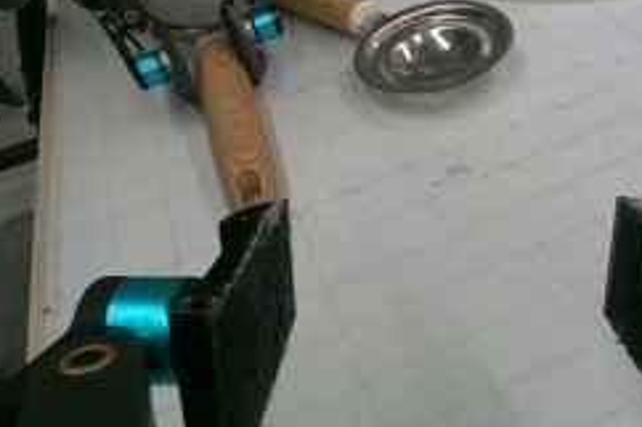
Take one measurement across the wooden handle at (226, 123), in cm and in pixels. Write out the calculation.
Physical size ~ 2.3 cm
Opposite edges: (206, 128), (260, 115)
Size in the image = sqrt((260 - 206)**2 + (128 - 115)**2) = 56 px
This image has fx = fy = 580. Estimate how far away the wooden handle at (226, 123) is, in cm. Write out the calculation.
Depth = focal length * physical size / size in the image = 580 * 2.3 / 56 = 23.8 cm
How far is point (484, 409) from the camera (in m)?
0.159
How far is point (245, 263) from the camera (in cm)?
8.0
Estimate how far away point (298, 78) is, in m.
0.284
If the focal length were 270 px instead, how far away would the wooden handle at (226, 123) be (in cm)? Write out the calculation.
Depth = focal length * physical size / size in the image = 270 * 2.3 / 56 = 11.1 cm
